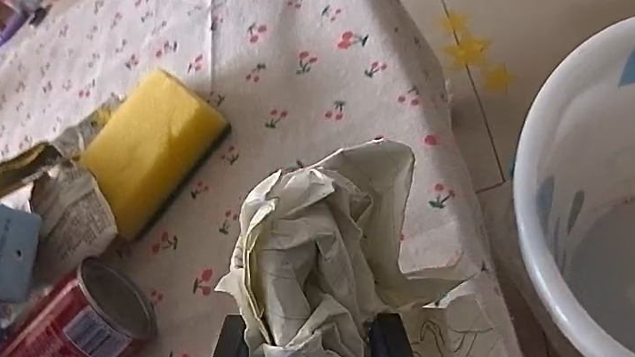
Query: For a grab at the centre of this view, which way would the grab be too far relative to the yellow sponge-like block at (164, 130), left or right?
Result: right
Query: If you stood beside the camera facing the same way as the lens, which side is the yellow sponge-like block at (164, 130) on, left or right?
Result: left
